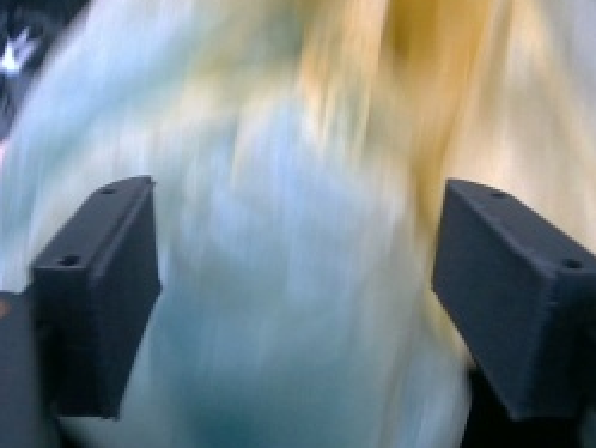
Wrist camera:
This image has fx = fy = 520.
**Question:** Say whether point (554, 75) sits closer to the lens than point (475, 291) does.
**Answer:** No.

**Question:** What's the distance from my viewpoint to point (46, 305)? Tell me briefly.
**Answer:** 76 millimeters from the camera.

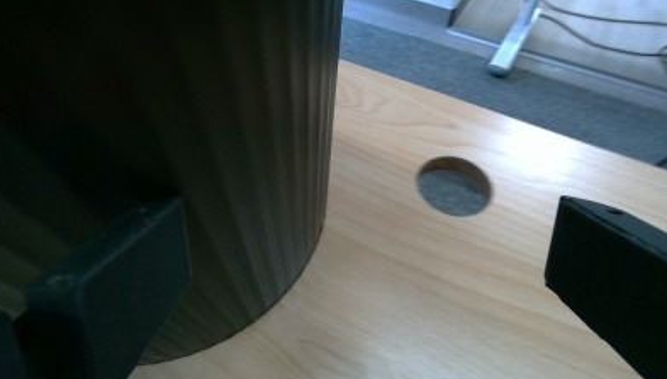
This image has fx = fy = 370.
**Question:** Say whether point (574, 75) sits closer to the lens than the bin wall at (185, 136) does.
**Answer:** No.

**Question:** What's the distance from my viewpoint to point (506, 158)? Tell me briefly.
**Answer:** 258 millimeters from the camera.

